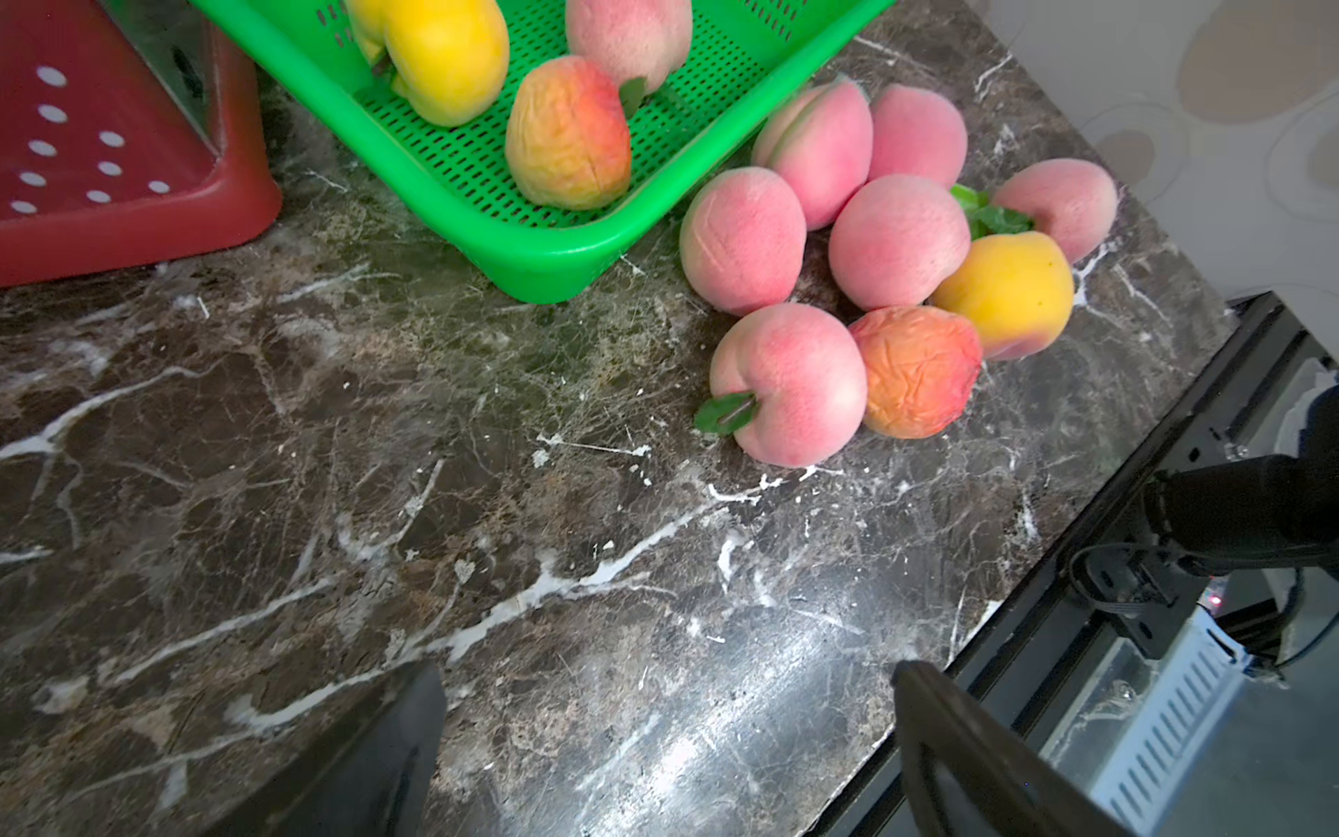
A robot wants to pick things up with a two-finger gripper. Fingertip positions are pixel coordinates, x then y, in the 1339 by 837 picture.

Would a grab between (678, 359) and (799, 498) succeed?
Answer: No

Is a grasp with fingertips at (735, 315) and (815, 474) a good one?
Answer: Yes

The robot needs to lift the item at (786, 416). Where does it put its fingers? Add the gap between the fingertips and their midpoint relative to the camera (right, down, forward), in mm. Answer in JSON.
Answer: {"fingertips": [[731, 319], [841, 457]], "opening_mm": 90, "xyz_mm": [64, -14, 251]}

